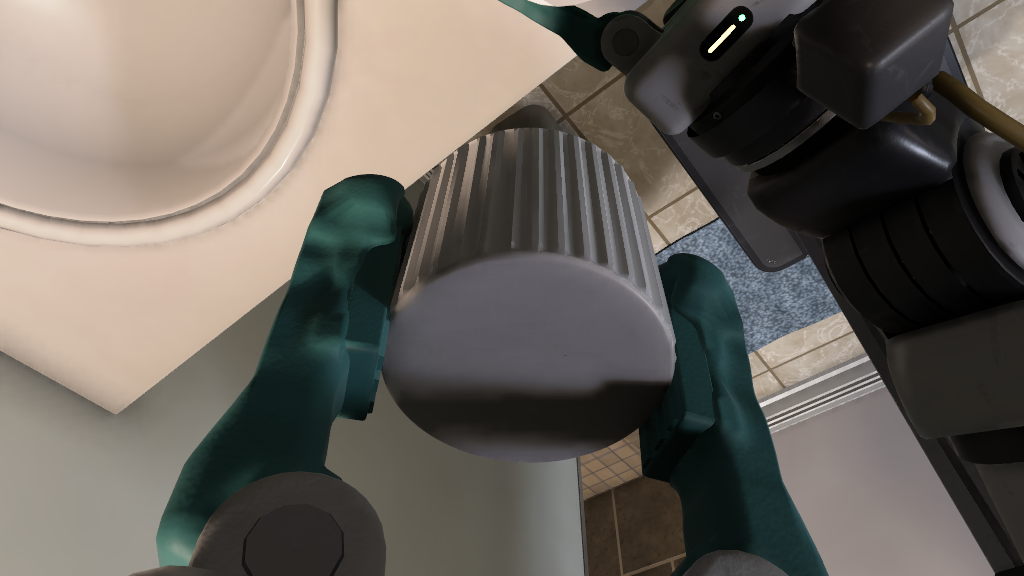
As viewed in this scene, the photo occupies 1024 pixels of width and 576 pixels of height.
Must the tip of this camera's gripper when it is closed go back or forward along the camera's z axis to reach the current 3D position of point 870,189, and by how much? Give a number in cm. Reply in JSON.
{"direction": "forward", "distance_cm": 9.4}

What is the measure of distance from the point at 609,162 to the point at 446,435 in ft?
0.183

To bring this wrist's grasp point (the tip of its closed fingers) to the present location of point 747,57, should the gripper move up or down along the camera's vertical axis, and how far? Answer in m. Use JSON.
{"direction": "up", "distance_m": 0.070}

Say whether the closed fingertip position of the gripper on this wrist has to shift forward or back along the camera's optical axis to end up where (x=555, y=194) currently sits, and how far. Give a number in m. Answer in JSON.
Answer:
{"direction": "back", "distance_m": 0.027}

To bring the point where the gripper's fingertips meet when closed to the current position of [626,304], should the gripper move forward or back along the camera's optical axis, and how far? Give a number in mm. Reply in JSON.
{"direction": "back", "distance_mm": 34}

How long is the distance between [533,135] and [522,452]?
55 mm

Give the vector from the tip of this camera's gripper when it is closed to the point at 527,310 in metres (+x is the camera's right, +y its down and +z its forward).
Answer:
(0.000, 0.007, -0.033)

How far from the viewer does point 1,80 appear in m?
0.447

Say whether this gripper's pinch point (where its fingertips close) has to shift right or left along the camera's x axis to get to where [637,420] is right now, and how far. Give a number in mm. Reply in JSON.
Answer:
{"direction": "right", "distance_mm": 18}

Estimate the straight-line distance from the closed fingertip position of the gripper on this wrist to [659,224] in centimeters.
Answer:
133.8

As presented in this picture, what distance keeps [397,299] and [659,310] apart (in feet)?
0.125

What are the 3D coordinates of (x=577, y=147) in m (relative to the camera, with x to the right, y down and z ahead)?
(0.011, -0.025, 0.111)

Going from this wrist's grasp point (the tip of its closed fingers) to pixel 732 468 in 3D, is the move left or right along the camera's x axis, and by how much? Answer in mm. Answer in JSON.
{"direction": "right", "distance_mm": 28}

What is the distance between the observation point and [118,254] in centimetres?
44.2

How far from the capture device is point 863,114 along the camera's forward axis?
147 mm

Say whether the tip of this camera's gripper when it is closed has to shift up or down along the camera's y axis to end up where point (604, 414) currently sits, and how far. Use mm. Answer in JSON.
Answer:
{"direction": "down", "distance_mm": 25}

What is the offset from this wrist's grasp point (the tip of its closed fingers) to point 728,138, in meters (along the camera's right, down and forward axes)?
(0.071, -0.047, 0.094)

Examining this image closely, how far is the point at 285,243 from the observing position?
0.433 meters

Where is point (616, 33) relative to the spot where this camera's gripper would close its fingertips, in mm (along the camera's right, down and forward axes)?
(34, -86, 103)

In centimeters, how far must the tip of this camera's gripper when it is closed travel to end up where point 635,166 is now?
125.4
